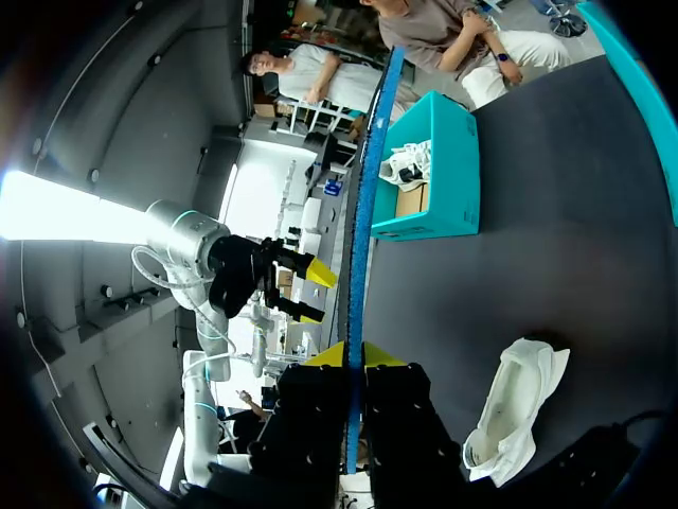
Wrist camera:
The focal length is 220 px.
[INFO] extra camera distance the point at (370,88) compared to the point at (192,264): 84.7 centimetres
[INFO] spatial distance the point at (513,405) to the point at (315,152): 500.7 centimetres
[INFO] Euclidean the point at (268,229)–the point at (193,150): 246.5 centimetres
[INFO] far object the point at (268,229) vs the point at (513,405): the point at (268,229)
